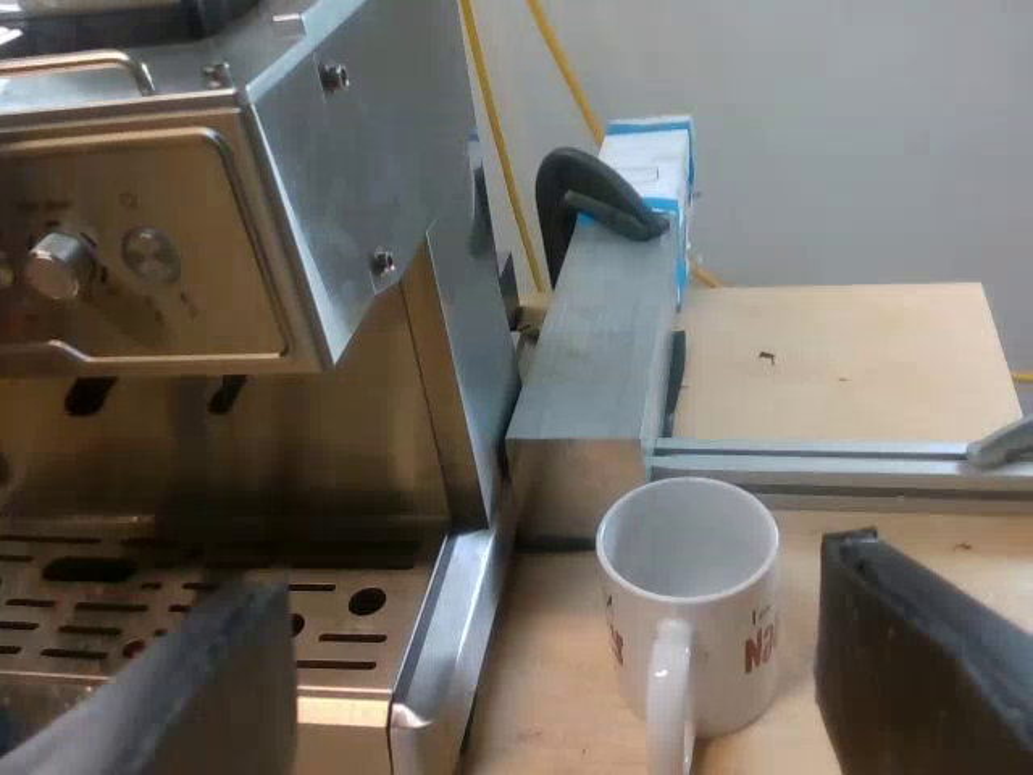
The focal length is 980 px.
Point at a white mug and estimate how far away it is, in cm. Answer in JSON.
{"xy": [686, 549], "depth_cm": 48.3}
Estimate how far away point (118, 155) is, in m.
0.305
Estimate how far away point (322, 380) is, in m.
0.496
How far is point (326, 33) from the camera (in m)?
0.338
